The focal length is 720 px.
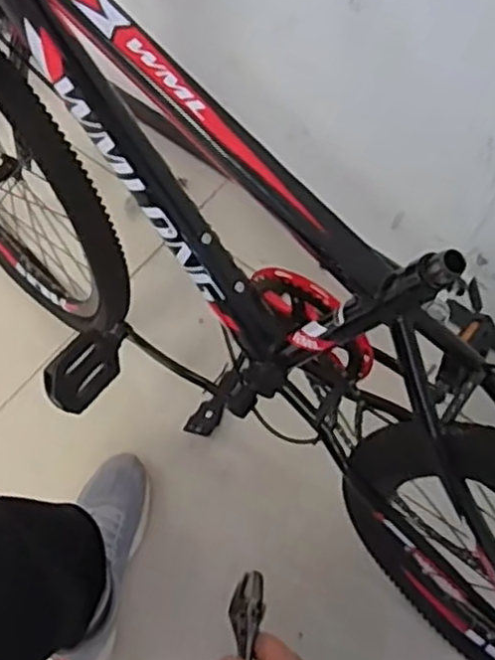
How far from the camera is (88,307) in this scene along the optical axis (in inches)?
39.16

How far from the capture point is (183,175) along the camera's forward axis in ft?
4.153

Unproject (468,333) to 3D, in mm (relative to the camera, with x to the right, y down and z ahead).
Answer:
(234, 1, 789)

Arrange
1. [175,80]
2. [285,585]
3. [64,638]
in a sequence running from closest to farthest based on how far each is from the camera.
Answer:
1. [175,80]
2. [64,638]
3. [285,585]

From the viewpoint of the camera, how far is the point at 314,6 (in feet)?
2.810

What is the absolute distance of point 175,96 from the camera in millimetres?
554

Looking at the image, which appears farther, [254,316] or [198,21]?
[198,21]

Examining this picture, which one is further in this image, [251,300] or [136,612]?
[136,612]

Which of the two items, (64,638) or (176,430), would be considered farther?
(176,430)

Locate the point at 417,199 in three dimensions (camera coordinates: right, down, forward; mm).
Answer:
(234, -184, 1005)

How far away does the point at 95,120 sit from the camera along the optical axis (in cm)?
63.9

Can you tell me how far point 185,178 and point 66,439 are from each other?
1.660 feet

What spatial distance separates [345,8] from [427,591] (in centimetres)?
73.4

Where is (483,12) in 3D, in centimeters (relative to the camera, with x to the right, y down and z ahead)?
(23.8, -32.4, 72.8)

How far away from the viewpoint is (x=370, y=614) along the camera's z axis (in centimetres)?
97.9

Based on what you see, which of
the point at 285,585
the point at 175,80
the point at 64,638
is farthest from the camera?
the point at 285,585

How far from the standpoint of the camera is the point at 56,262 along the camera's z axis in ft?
3.496

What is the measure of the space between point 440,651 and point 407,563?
4.43 inches

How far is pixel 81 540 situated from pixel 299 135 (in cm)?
62.2

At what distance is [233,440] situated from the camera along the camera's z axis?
3.405 feet

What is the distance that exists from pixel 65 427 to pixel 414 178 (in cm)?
61.0

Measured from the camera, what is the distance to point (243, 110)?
1061 millimetres

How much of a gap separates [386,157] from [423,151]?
6.3cm
